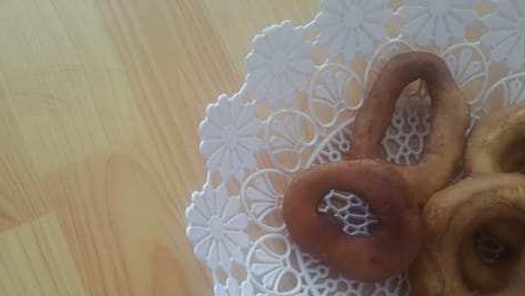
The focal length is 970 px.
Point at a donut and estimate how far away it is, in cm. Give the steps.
Pixel: (442, 119)
Edges: (399, 54), (434, 191)
Span in the image = √((434 - 399)² + (191 - 54)²) = 141 px
True span ≈ 8.0 cm
Depth = focal length · true span / span in the image = 970 · 8.0 / 141 = 55.0 cm
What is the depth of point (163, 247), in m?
0.56
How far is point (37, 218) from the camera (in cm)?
56.5
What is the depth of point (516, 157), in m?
0.56
